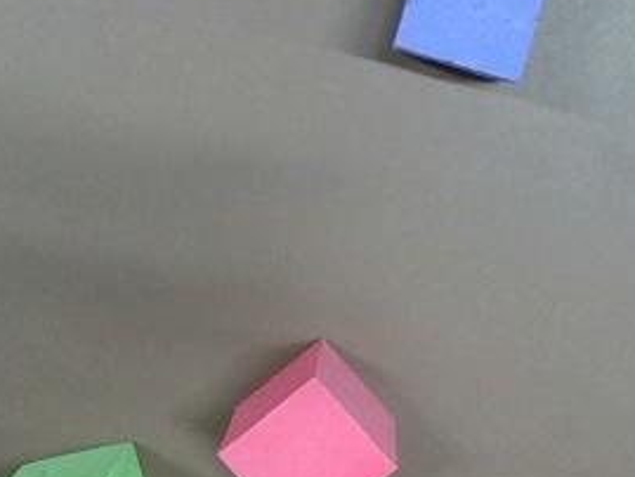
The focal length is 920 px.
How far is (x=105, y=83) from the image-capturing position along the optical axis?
0.47 meters

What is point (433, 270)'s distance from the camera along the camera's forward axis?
0.47m

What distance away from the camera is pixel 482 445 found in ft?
1.59

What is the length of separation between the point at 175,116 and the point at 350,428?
17.7 centimetres

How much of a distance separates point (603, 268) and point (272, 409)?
0.601 feet

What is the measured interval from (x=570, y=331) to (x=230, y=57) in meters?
0.23

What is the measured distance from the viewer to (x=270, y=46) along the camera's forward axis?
1.502 feet

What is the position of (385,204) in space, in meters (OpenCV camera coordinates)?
(0.036, -0.018, 0.467)

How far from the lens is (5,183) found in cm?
47.8

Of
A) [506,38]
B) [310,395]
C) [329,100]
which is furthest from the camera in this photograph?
[329,100]

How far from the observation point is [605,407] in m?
0.48

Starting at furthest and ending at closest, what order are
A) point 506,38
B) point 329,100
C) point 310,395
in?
point 329,100 → point 310,395 → point 506,38

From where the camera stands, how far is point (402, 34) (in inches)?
15.52

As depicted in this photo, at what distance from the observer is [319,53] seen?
0.46 m

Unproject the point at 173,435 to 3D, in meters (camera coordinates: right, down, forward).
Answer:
(-0.074, 0.103, 0.495)

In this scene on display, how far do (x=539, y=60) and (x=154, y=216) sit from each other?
0.21 m

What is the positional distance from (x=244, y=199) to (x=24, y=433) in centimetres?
17.0

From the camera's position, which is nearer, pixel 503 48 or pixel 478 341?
pixel 503 48

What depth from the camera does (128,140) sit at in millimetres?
471

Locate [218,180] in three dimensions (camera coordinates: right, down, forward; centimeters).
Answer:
(-4.9, -3.0, 47.1)

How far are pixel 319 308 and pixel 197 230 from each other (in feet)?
0.24

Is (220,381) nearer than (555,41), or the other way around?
(555,41)

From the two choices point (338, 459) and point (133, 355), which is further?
point (133, 355)
